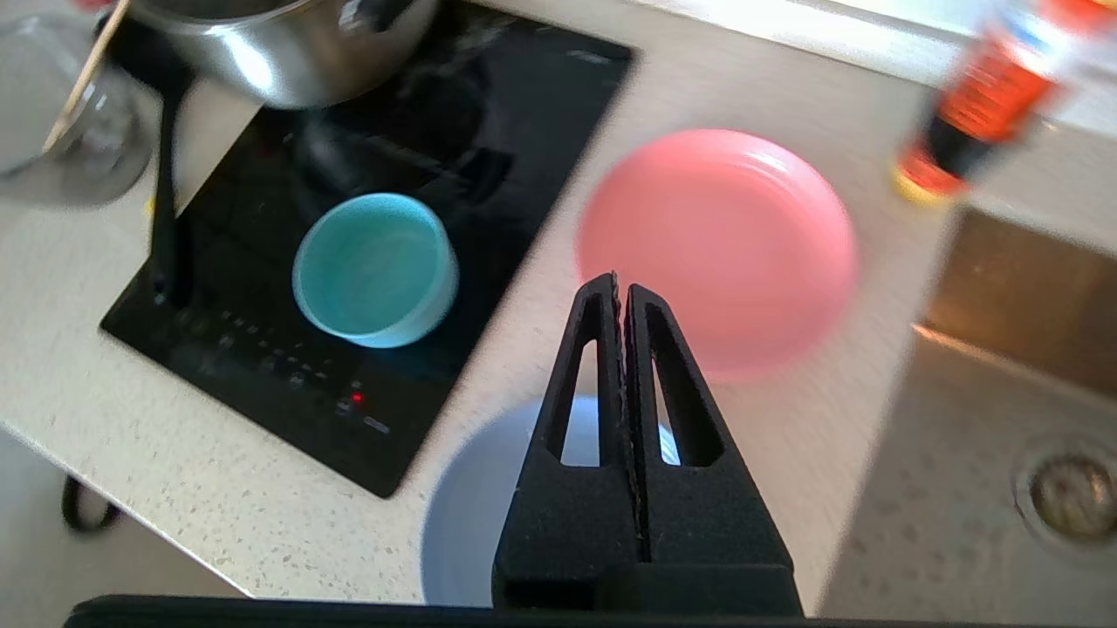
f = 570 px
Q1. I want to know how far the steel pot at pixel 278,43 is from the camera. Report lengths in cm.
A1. About 43.0 centimetres.

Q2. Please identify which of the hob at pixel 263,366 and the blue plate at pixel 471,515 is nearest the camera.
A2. The blue plate.

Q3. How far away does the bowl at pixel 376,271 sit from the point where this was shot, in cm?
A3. About 46.4 centimetres.

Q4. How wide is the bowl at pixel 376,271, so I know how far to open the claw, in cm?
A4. About 12.6 centimetres.

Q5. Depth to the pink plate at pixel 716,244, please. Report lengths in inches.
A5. About 17.5 inches.

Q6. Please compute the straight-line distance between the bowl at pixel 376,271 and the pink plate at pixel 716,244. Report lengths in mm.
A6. About 275 millimetres.

